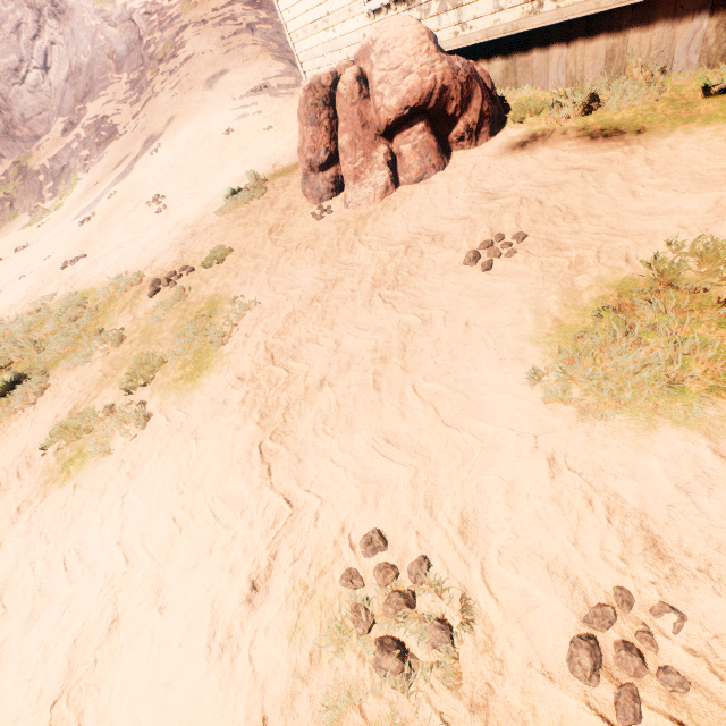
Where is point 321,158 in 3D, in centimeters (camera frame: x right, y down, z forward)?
(-69, -341, 604)

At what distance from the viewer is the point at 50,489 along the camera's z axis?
376 centimetres

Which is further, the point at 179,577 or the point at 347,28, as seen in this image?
the point at 347,28

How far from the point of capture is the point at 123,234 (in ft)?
33.6

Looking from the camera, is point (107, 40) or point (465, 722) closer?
point (465, 722)

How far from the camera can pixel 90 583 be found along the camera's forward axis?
282 centimetres

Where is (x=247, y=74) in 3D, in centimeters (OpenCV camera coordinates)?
(-494, -1238, 1556)

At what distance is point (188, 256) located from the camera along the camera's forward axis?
703cm

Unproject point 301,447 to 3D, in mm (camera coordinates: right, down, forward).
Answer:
(-506, 691, 2969)

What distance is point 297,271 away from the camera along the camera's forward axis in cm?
504

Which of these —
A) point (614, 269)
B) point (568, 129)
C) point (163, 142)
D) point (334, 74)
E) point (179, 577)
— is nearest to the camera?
point (179, 577)

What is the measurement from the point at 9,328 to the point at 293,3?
9.78m

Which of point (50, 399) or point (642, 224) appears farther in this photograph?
point (50, 399)

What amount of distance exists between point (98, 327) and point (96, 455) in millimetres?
3460

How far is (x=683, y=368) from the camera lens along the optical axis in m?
2.27

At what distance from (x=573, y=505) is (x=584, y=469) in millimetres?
242

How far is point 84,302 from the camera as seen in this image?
7.26m

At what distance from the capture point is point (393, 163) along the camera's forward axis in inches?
223

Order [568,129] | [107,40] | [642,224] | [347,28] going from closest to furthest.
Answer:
[642,224], [568,129], [347,28], [107,40]

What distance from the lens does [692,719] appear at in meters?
1.38

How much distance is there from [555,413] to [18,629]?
14.0 feet

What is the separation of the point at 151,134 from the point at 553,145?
18.4 metres

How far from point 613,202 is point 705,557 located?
327 cm
